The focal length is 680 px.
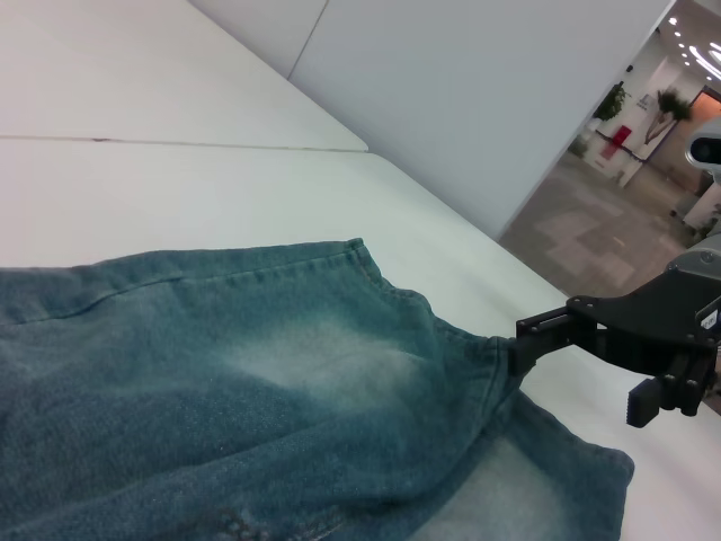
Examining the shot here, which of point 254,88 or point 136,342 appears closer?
point 136,342

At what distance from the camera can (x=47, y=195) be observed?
42.3 centimetres

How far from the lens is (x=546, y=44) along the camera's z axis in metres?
0.84

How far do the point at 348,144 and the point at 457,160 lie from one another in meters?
0.15

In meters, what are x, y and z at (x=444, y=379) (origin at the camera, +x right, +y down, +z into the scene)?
(0.059, 0.067, 0.440)

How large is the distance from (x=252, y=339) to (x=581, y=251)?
3843 millimetres

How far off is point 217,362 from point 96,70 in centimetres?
39.9

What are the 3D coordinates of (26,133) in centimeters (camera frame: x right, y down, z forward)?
(-22.2, -9.6, 47.2)

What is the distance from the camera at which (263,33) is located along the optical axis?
1.01 m

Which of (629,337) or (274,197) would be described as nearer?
(629,337)

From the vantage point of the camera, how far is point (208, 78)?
2.628 ft

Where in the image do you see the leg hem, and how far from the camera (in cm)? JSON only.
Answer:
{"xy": [496, 349], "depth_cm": 45.3}

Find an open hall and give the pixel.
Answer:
(631, 169)

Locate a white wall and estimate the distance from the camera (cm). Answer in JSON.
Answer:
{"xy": [473, 90], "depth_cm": 88.7}

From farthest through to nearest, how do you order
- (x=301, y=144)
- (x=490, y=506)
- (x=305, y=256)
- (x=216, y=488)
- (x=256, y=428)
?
(x=301, y=144) → (x=305, y=256) → (x=490, y=506) → (x=256, y=428) → (x=216, y=488)

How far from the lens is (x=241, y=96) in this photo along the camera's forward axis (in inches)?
31.89

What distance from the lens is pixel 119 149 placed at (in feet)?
1.74

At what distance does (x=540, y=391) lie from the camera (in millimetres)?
569

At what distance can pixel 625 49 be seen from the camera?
804 mm

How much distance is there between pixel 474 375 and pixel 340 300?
0.11 meters
